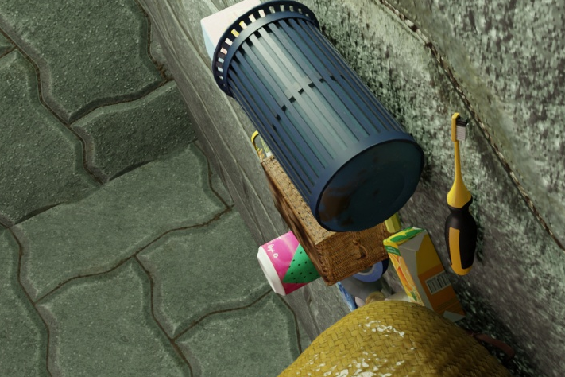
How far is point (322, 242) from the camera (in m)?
0.97
